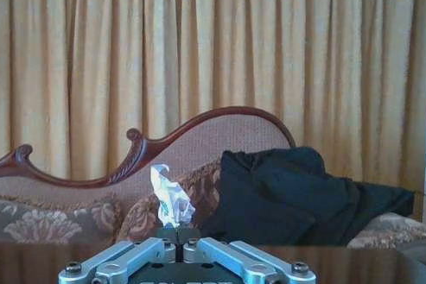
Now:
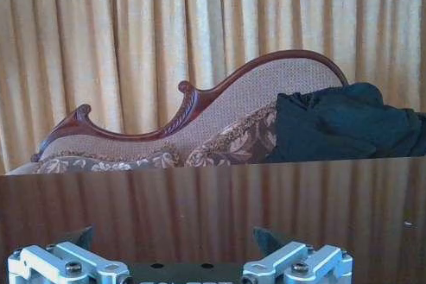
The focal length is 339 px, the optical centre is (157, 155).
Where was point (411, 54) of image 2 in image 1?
[354, 120]
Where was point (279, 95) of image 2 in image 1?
[224, 153]
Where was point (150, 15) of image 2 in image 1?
[107, 59]
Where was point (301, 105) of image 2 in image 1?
[245, 166]
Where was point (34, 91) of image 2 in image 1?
out of view
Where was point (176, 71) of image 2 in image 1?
[129, 117]
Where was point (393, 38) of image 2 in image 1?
[338, 103]
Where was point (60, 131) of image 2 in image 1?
out of view
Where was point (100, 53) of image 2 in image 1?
[52, 93]
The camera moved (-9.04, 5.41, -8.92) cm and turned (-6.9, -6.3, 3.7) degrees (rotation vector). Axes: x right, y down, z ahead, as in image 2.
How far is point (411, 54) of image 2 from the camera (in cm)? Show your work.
Same point in image 1: (354, 120)
Lens distortion: small
With the camera's turn undone = (354, 120) rotated by (6.9, 6.3, -3.7) degrees = (409, 58)
Parallax in y = 58 - 54 = 4 px, too small to triangulate
Depth ≈ 202.2 cm
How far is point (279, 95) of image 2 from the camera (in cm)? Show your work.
Same point in image 1: (224, 153)
Lens distortion: small
With the camera's turn undone = (224, 153) rotated by (6.9, 6.3, -3.7) degrees = (263, 106)
Parallax in x = 263 - 279 = -16 px
Pixels from centre = 263 - 157 = 106 px
Depth = (focal length · move right - pixels from centre · move ahead) / parallax = (339 · (-9.04) - 106 · (-8.92)) / (-16) = (-3064.56 - (-945.52)) / (-16) = -2119.04 / (-16) = 132.4 cm
